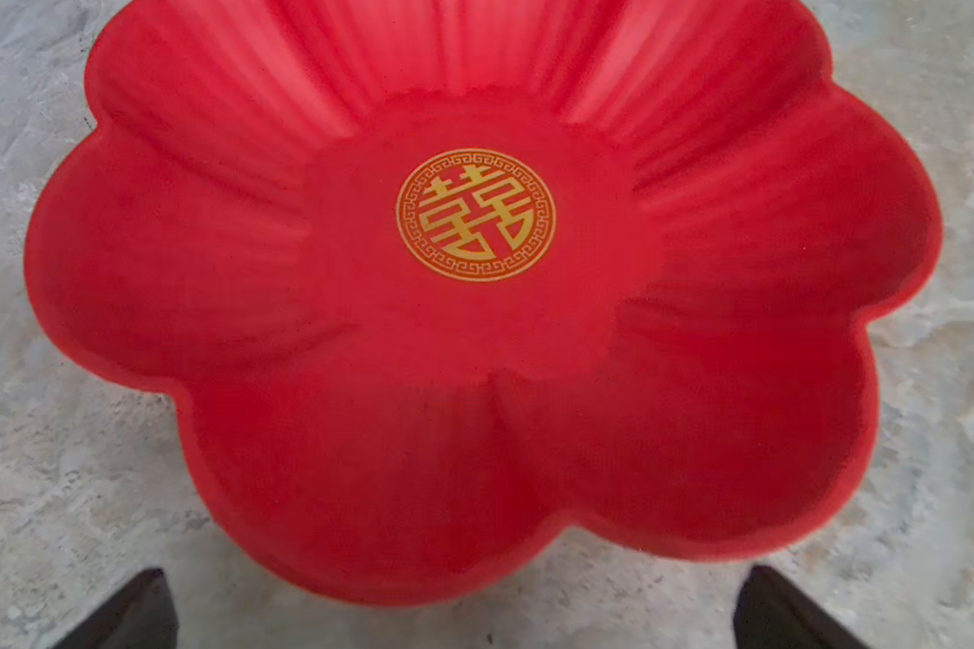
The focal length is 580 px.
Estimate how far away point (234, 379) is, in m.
0.150
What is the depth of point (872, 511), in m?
0.167
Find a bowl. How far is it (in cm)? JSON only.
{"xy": [486, 214], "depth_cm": 22.3}
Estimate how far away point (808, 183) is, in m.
0.190
